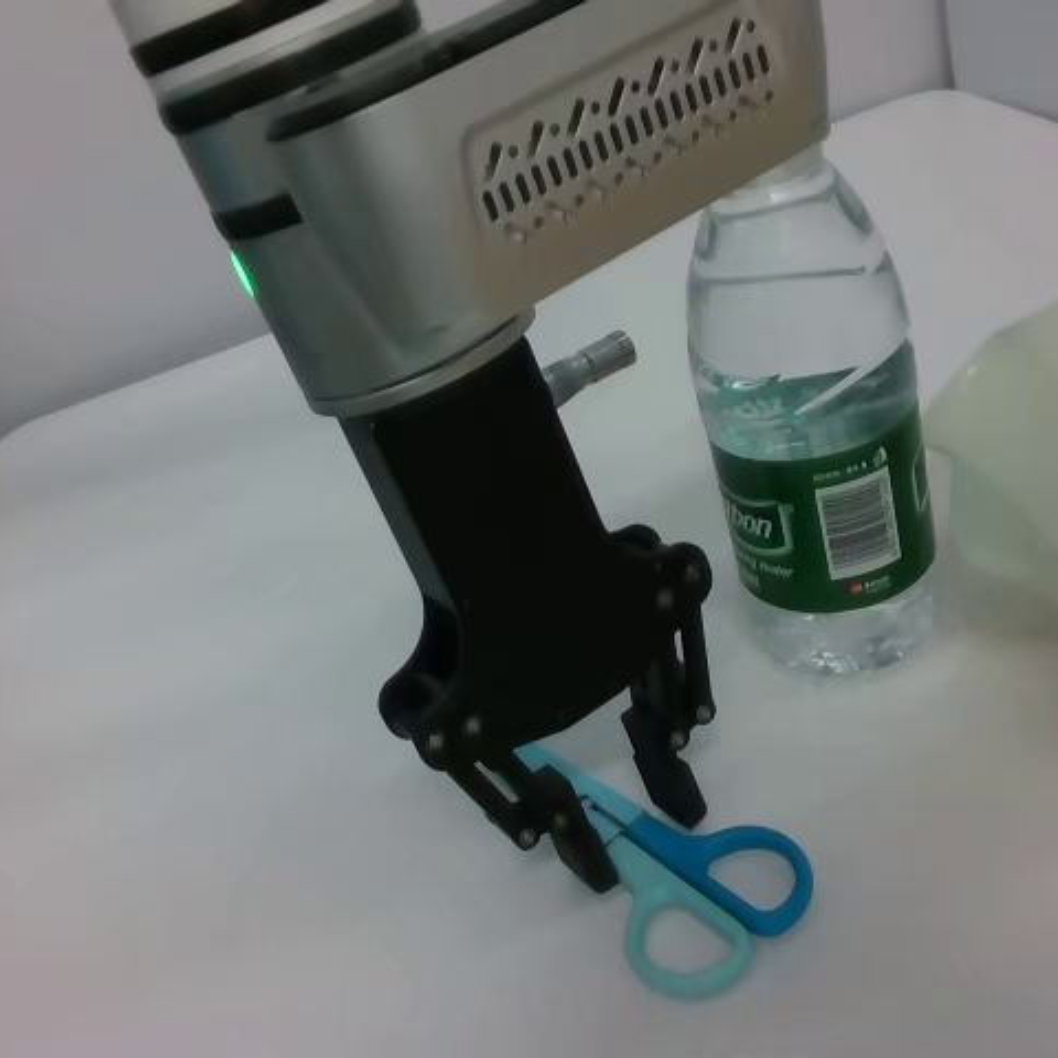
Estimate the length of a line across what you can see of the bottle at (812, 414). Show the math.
True span ≈ 5.7 cm
Opposite edges: (708, 434), (919, 394)
Span in the image = √((919 - 708)² + (434 - 394)²) = 215 px
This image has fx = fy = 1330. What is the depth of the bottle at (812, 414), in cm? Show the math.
Distance = focal length · true span / span in the image = 1330 · 5.7 / 215 = 35.3 cm
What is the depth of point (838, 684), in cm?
40.0
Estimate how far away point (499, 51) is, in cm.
23.4
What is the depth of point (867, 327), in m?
0.348
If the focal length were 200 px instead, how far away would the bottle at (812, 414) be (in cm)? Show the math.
Distance = focal length · true span / span in the image = 200 · 5.7 / 215 = 5.3 cm
